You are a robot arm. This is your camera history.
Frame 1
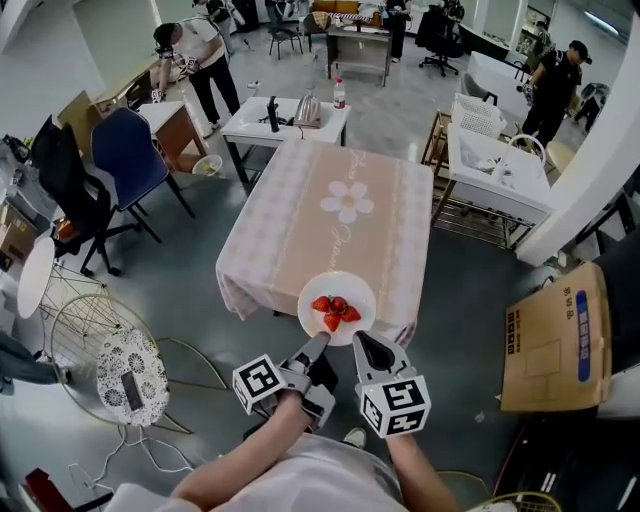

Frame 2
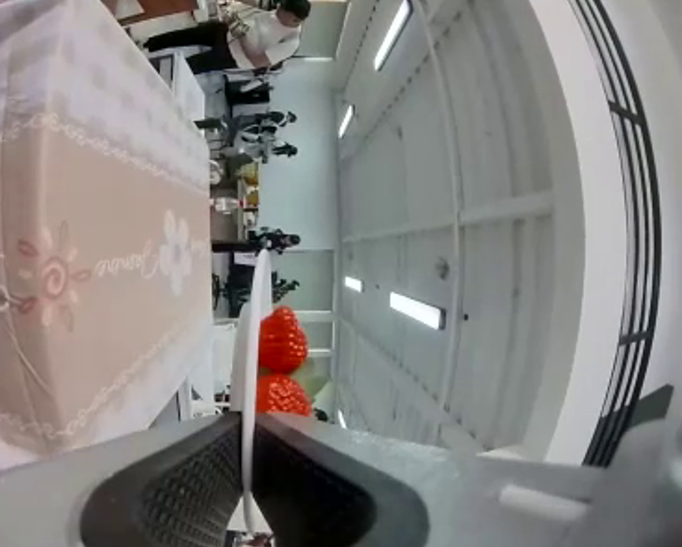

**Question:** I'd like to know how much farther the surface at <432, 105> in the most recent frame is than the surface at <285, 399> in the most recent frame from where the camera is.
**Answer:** 9.4 feet

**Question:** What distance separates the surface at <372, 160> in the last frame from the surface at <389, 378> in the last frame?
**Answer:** 11.5 feet

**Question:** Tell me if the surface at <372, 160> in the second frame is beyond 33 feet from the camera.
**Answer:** nope

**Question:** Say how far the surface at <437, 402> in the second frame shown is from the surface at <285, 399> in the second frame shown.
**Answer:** 11.0 feet

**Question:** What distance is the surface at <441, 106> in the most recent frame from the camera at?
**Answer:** 9.3 feet

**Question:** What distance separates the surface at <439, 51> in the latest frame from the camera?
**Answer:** 8.5 feet

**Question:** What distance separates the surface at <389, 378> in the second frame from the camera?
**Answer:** 13.7 feet

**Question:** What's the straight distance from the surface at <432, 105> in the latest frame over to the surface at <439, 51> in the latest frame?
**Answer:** 1.9 feet

